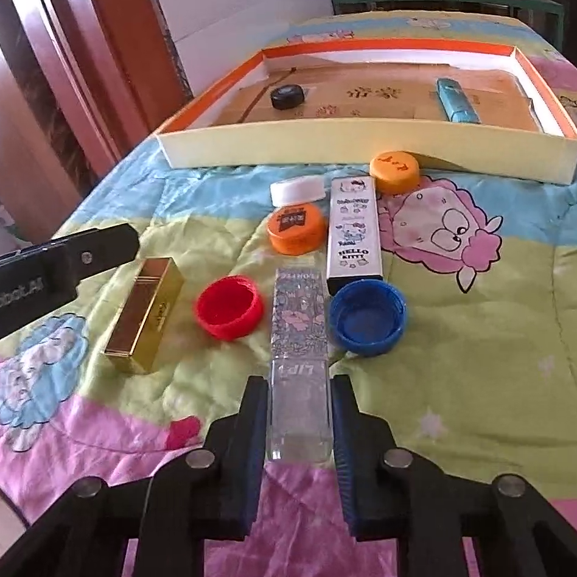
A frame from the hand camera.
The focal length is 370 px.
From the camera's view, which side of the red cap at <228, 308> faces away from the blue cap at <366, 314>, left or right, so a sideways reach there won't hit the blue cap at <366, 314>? left
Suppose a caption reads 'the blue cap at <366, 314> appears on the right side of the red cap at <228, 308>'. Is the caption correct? yes
